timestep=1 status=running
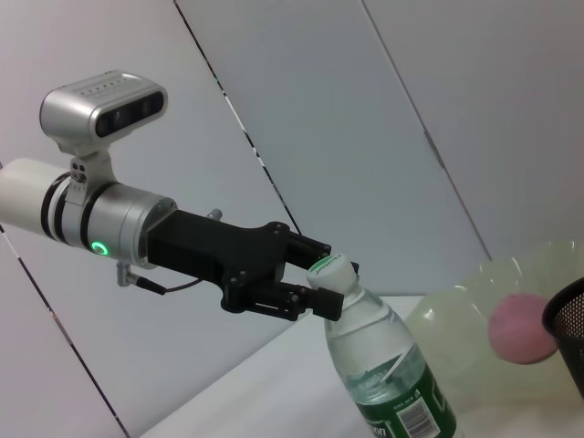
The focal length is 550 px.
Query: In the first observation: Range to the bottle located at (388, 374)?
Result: 14.6in
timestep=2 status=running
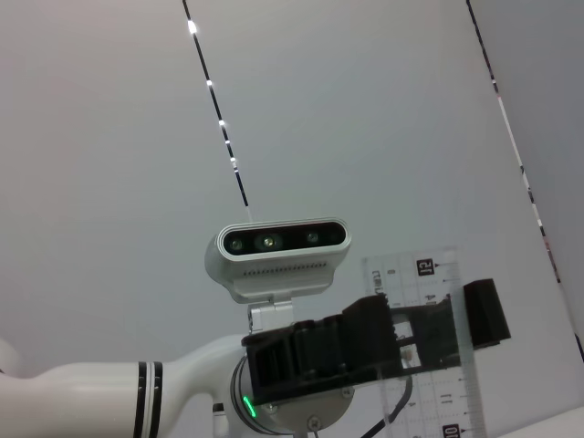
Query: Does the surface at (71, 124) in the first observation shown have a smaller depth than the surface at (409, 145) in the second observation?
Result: yes
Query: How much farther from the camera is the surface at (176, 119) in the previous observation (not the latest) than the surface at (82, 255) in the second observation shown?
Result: 5.6in
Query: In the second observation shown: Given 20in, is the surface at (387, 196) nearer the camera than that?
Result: no
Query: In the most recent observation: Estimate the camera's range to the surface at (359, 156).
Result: 31.8in
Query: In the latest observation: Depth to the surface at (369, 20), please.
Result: 32.2in
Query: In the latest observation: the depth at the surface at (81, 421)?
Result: 16.1in
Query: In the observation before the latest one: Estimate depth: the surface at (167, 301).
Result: 34.4in
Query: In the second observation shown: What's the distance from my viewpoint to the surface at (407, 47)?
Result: 32.2in
